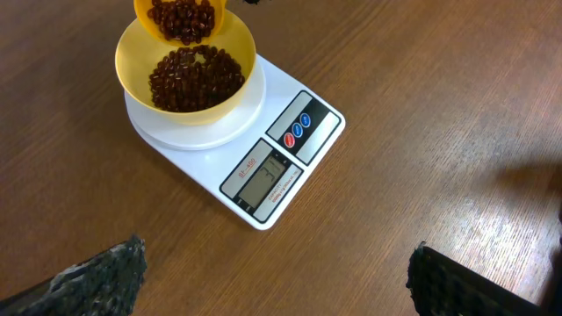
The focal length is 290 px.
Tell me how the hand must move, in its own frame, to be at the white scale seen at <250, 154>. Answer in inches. left 1.2 in, then down 2.0 in, then forward 7.4 in
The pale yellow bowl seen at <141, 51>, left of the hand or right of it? left
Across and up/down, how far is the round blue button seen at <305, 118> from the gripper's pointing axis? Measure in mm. right 26 mm, then down 24 mm
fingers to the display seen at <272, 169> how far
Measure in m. about 0.193 m
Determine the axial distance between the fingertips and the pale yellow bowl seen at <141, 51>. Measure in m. about 0.213 m
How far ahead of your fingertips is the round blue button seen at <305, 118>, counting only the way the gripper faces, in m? about 0.223 m
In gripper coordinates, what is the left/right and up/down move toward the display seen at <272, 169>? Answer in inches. left 0.3 in, then down 2.5 in
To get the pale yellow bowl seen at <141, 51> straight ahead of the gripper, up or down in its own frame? up
